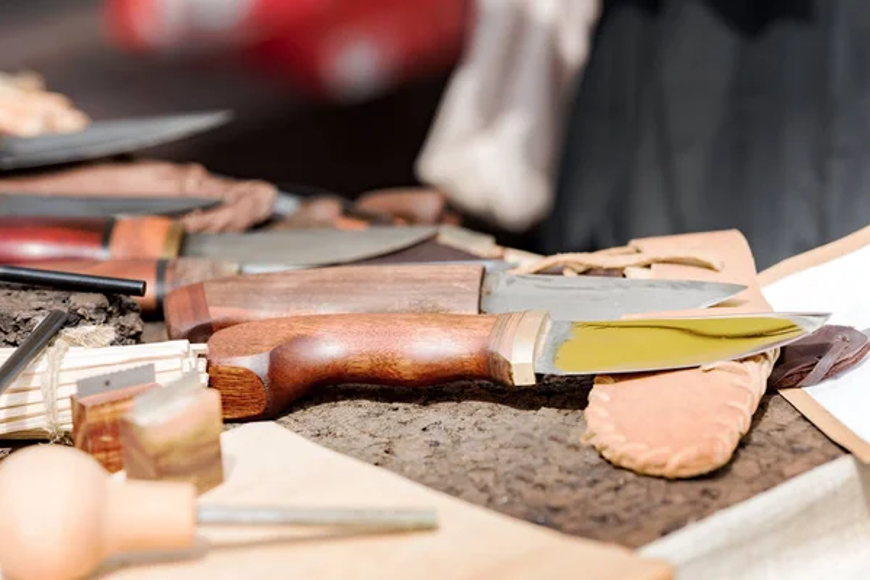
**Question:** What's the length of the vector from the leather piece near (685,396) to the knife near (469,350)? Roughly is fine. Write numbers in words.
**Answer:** eight centimetres

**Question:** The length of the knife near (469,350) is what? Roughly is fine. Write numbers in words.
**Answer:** twenty-three centimetres

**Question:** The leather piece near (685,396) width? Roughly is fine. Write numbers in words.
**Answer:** five centimetres

